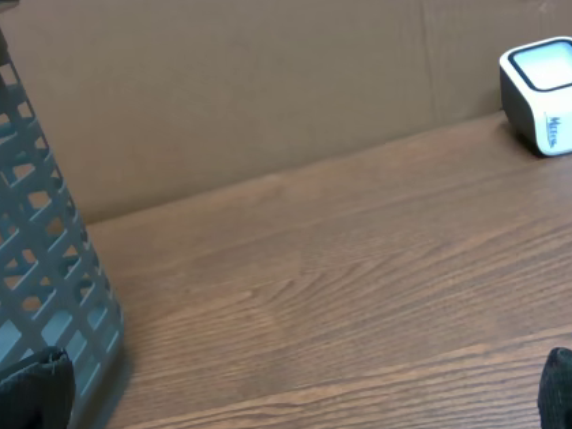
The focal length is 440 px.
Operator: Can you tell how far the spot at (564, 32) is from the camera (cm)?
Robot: 55.2 cm
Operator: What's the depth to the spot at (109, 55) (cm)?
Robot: 57.7 cm
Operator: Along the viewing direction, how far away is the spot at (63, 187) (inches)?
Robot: 12.2 in
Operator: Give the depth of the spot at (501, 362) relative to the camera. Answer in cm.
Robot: 27.3 cm
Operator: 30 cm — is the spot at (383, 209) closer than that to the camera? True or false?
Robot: false
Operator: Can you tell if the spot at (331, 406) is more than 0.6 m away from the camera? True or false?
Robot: false
